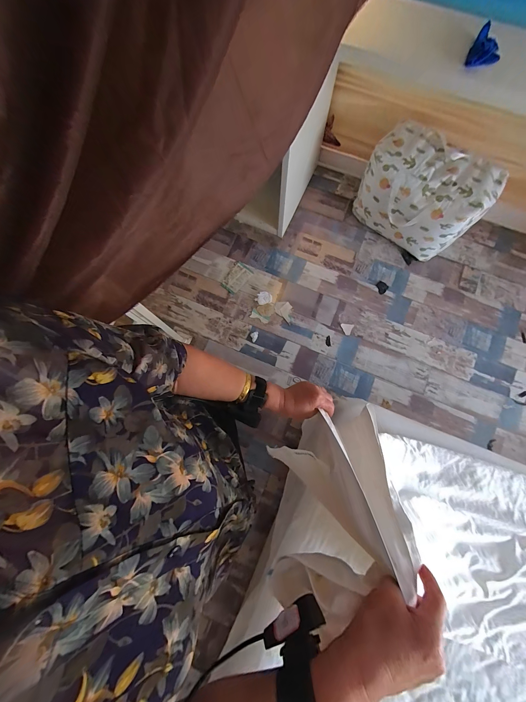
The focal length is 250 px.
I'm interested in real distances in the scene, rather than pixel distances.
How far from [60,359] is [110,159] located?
1.151 feet

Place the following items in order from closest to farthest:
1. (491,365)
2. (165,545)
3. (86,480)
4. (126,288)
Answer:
(86,480) < (165,545) < (126,288) < (491,365)

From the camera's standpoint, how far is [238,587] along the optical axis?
1.209m

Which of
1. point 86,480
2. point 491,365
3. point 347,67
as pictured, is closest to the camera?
point 86,480

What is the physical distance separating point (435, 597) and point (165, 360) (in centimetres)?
41.8

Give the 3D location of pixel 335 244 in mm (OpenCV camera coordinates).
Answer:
(483, -709, 1672)

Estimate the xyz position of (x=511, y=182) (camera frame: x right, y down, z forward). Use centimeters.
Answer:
(146.2, -98.8, 147.0)

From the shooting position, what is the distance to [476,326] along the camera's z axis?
60.18 inches

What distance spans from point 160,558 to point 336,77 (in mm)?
1927

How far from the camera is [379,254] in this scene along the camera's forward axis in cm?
164.6

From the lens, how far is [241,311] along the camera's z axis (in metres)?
1.545

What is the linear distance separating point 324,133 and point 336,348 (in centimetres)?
136.7

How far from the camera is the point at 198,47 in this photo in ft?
1.262

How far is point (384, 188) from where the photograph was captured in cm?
131.8

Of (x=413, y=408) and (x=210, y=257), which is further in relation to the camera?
(x=210, y=257)

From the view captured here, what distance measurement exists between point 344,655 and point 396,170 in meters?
1.741

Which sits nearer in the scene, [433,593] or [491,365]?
[433,593]

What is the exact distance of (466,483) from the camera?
2.596 feet

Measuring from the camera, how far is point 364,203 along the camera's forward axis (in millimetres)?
1572

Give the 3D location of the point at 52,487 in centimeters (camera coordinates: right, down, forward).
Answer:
(-13.4, 8.7, 16.0)

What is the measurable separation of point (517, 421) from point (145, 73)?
6.852 ft

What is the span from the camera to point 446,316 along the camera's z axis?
1.550 metres

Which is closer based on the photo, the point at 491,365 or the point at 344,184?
the point at 491,365
